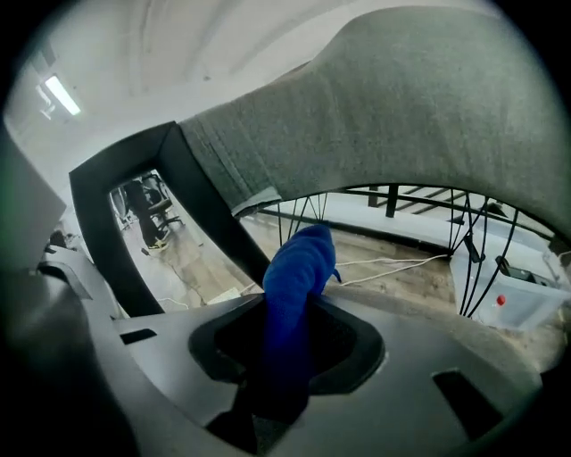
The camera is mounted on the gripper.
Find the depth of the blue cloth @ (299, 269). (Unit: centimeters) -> 10.1 cm.
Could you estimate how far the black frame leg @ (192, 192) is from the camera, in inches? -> 4.2 in.
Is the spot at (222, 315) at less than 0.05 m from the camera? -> No.
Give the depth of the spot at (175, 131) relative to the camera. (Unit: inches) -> 3.2 in.
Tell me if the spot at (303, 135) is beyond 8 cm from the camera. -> Yes.
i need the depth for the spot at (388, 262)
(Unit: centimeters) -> 60.9 cm.
